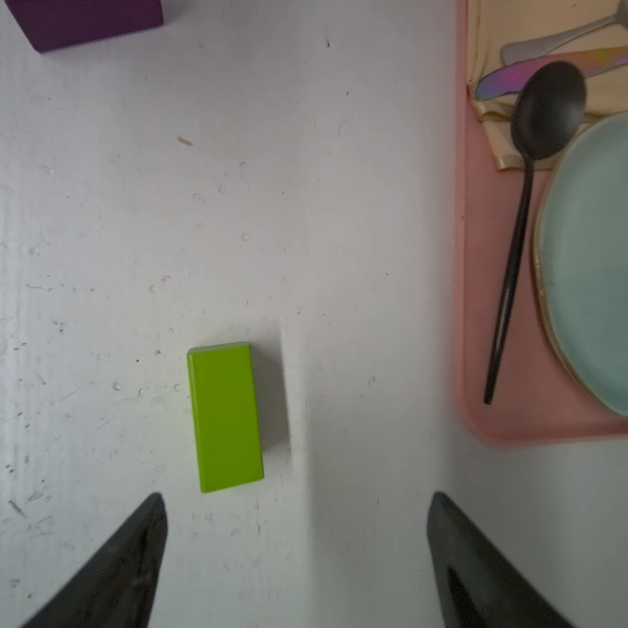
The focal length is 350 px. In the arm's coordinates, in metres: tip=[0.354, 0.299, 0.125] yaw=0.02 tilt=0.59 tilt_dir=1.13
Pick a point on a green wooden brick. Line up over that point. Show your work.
Green wooden brick: at (225, 415)
Spot straight below the gripper: (256, 435)
Gap right in the picture ≈ -0.014 m
Gap up in the picture ≈ 0.009 m
Picture right, in the arm's axes = (cos(yaw), sin(yaw)) = (cos(0.02), sin(0.02)) = (1.000, 0.020)
Picture up, in the arm's axes = (-sin(yaw), cos(yaw)) = (-0.020, 1.000)
Move = gap right · picture right + gap up · picture up = -0.014 · (1.000, 0.020) + 0.009 · (-0.020, 1.000) = (-0.014, 0.009) m
Target = tip + move = (0.354, 0.299) + (-0.014, 0.009) = (0.340, 0.308) m
Distance to move = √((-0.014)² + 0.009²) = 0.017 m
Lined up already (within 0.02 m)? 0.017 < 0.02, so yes
